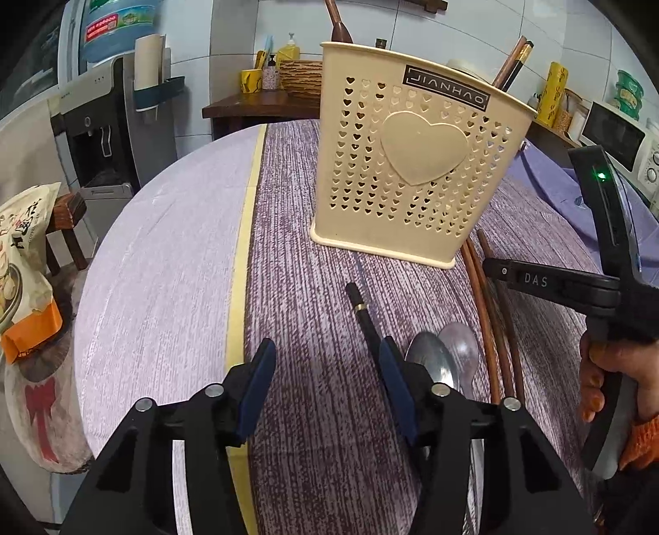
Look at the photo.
In camera coordinates, the surface at <248, 167> has a depth of 286 mm.
In camera coordinates, the surface at <380, 377> has a depth of 140 mm.
In camera coordinates, the surface at <453, 86> has a depth of 99 mm.
